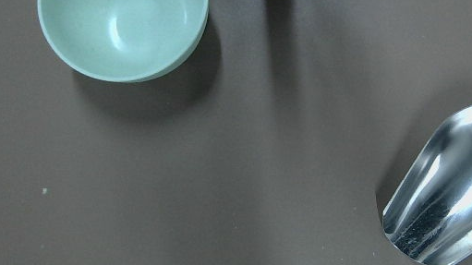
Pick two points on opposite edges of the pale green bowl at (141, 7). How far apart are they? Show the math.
Real size ≈ 13.2 cm
Edge pixels: (38, 7), (207, 7)
Apparent size = 207 − 38 = 169 px
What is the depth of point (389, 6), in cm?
38.3
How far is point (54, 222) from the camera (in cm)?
37.8
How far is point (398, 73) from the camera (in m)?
0.379
